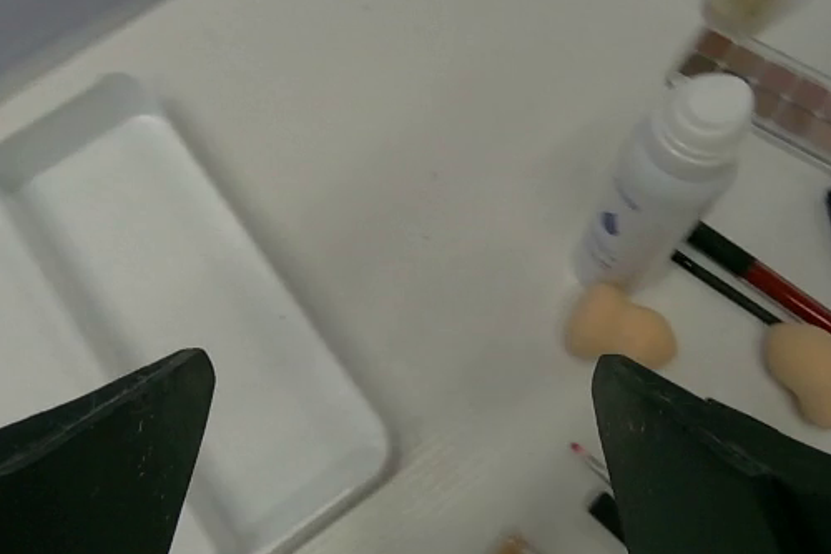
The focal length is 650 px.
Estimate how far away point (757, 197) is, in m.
0.364
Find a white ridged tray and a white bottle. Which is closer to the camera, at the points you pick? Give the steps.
White ridged tray: pixel (78, 253), depth ≈ 36.5 cm
White bottle: pixel (677, 162), depth ≈ 22.4 cm
Compare the depths: 22.4 < 36.5
Closer: white bottle
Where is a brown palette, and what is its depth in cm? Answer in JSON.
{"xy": [810, 112], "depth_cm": 37.8}
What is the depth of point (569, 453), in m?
0.323
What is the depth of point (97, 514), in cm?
9.9
